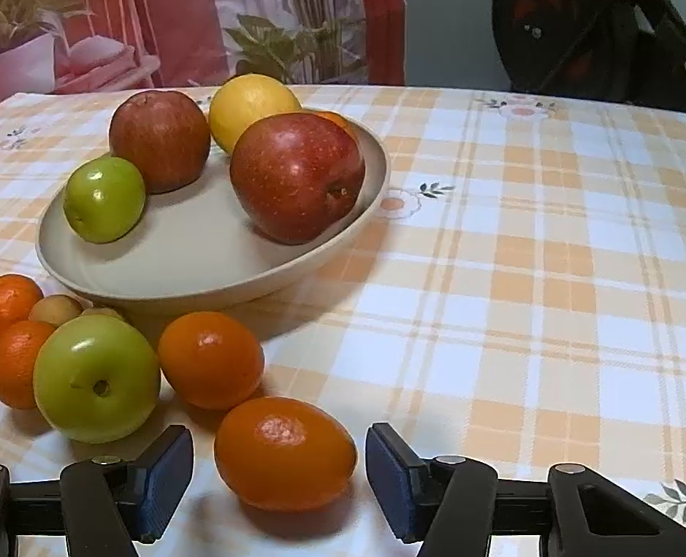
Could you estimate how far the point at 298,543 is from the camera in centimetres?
15.6

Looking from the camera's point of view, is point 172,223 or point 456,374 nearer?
point 456,374

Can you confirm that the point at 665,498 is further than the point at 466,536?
Yes

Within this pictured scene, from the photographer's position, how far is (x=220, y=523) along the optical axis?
162 mm

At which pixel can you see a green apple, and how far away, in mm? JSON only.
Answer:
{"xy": [104, 198], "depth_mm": 267}

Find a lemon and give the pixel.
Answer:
(249, 107)

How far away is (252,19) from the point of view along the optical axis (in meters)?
0.816

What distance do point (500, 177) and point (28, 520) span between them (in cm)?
29.6

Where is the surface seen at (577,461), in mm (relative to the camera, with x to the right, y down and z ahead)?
(82, 61, 168)

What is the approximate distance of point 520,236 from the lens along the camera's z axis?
0.871 ft

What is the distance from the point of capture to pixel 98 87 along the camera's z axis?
710 millimetres

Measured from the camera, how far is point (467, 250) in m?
0.261

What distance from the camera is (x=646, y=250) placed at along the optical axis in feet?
0.819

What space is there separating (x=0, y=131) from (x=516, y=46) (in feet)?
4.092

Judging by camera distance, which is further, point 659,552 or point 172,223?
point 172,223

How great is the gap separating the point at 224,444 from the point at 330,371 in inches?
2.59

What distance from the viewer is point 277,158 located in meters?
0.240

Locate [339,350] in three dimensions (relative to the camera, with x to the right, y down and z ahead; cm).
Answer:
(-0.1, 2.9, 21.9)

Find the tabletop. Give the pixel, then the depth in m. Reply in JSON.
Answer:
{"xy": [559, 264], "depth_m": 0.247}

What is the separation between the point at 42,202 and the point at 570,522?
386 millimetres
